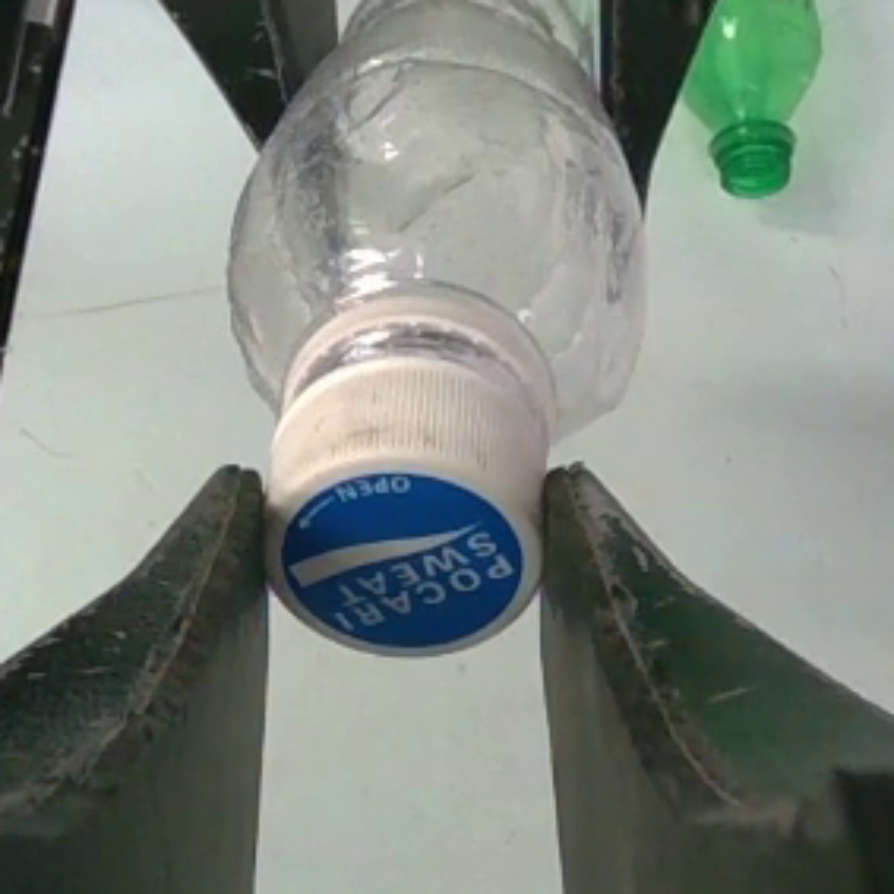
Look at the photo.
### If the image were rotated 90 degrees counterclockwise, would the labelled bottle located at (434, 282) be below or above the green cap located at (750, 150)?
Below

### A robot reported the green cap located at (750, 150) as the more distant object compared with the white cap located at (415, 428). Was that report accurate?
Yes

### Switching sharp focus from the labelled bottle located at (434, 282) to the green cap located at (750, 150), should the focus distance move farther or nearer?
Farther

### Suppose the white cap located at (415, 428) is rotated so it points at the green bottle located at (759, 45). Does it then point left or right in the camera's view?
Right

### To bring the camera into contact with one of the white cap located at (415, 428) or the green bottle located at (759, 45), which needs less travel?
The white cap

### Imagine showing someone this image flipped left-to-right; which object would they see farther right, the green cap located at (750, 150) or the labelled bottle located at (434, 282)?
The labelled bottle

